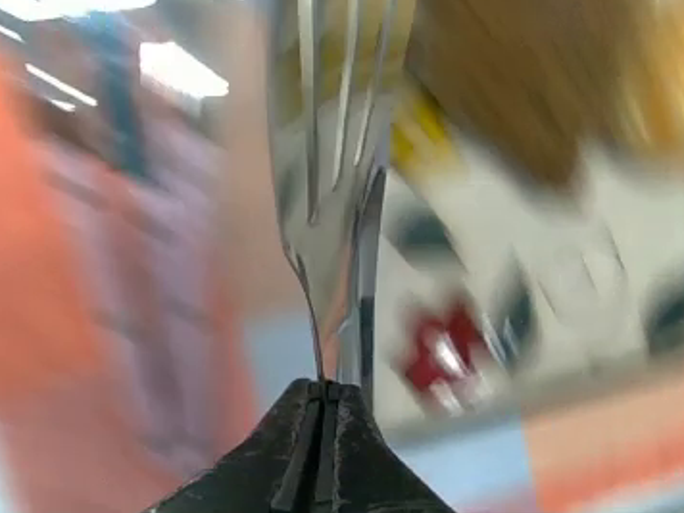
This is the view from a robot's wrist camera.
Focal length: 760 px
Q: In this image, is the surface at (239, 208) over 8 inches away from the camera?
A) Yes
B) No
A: A
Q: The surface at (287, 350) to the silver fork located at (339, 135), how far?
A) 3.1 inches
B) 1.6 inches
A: A
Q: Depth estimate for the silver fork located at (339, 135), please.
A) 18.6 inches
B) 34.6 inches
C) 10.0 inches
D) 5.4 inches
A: C
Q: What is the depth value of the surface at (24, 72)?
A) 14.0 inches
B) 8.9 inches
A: B
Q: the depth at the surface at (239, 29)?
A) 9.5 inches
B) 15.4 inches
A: A
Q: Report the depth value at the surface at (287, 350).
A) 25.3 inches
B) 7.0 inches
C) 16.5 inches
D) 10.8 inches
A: D
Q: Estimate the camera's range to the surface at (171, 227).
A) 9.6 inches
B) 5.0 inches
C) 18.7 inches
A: A
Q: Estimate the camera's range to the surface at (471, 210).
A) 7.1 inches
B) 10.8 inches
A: B
